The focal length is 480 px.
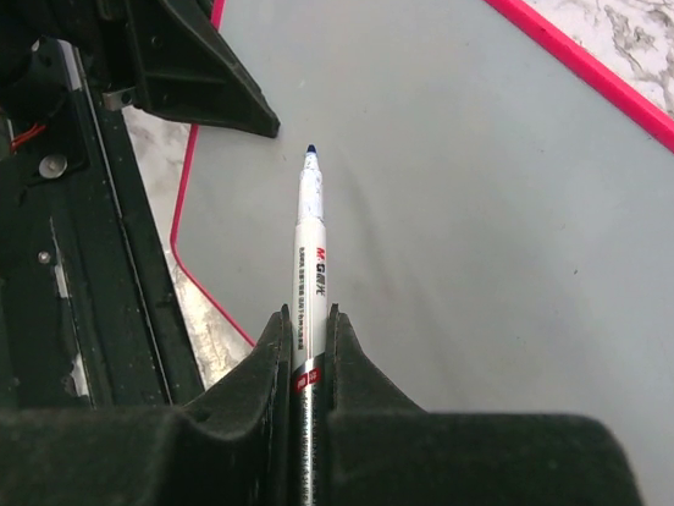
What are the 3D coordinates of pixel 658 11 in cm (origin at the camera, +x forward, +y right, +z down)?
(52.1, 34.9, -26.2)

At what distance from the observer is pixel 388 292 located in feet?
0.818

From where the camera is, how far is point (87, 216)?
18.87 inches

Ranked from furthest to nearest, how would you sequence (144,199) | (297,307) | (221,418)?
(144,199) > (297,307) > (221,418)

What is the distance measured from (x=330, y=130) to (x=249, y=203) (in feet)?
0.275

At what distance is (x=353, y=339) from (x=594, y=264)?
0.359ft

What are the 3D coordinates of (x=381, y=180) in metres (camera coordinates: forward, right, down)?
(0.221, 0.020, -0.033)

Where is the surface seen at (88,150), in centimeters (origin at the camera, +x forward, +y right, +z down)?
(50.6, -26.4, -10.8)

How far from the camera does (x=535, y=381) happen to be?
0.210 metres

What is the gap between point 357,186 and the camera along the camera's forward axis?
0.232 m

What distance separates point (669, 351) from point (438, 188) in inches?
4.09

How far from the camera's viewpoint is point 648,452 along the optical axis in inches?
7.40

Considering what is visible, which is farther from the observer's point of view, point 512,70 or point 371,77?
point 371,77

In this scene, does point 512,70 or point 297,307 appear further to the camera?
point 512,70

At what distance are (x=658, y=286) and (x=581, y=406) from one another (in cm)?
6.4

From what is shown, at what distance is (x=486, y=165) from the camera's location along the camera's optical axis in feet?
0.611

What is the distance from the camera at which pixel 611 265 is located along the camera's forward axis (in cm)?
17.1

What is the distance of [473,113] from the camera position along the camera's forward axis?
182 millimetres

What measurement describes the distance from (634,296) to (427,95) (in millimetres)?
106

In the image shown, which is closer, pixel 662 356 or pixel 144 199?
pixel 662 356

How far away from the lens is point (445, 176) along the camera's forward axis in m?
0.200

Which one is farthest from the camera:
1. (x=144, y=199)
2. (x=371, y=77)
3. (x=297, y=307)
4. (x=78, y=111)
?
(x=78, y=111)

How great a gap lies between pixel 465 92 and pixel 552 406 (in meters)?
0.139
